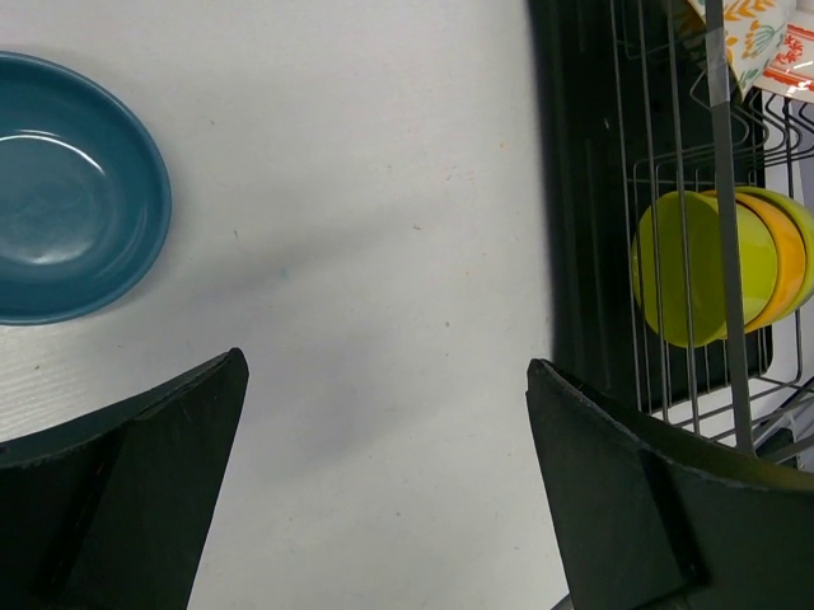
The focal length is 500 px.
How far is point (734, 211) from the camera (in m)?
0.300
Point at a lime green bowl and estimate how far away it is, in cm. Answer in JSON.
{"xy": [758, 254], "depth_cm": 31.4}
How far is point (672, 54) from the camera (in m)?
0.356
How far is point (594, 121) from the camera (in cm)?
40.9
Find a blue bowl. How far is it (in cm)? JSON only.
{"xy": [85, 197], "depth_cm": 25.3}
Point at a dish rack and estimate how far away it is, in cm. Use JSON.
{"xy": [634, 132], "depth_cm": 42.2}
